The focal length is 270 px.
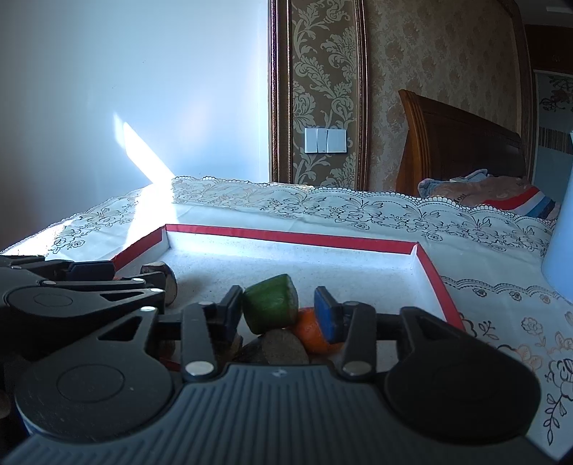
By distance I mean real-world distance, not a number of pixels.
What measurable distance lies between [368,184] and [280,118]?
1.661 ft

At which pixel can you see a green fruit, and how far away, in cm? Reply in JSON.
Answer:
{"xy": [270, 308], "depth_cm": 12.9}

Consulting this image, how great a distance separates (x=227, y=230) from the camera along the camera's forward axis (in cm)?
31.5

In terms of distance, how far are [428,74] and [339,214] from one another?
3.878 feet

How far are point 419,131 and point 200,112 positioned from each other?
35.43 inches

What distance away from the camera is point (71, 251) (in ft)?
1.022

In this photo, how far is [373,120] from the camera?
1.033 meters

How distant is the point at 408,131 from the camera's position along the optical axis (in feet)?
3.446

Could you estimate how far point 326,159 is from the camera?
37.62 inches

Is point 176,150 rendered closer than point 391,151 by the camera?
Yes

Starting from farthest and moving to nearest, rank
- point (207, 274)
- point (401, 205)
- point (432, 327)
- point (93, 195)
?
point (93, 195) > point (401, 205) > point (207, 274) > point (432, 327)

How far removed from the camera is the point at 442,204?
505 millimetres

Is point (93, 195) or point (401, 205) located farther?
point (93, 195)

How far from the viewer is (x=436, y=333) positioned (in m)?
0.071

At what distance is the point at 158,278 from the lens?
0.192 meters

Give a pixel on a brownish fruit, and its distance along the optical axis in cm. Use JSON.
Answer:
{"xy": [283, 349], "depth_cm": 13.5}

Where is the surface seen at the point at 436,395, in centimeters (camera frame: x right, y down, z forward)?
(3.3, 3.6, 4.4)

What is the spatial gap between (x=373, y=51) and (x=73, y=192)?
4.287ft

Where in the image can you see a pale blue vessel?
(563, 250)

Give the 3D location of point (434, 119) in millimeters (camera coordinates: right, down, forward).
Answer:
(713, -532, 1063)
